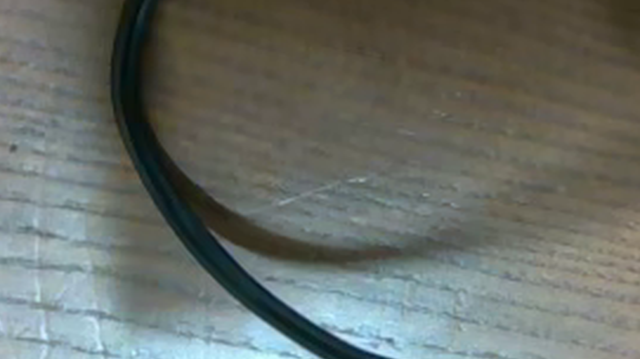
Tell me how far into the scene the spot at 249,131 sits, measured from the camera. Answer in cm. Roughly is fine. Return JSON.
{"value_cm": 15}
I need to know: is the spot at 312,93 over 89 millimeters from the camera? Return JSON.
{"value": true}
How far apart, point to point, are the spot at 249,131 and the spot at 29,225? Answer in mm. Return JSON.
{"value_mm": 43}
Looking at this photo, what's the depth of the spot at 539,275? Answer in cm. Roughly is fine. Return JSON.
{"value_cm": 15}
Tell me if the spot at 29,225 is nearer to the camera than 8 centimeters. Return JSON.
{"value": false}
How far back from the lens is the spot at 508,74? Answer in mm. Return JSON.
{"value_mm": 146}
